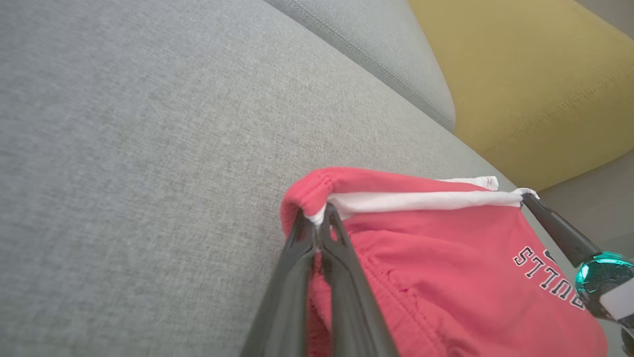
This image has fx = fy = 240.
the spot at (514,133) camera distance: 54 centimetres
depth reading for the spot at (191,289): 9 centimetres
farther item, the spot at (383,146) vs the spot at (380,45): the spot at (380,45)
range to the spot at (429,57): 64 centimetres
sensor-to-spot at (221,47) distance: 16 centimetres
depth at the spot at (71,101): 9 centimetres
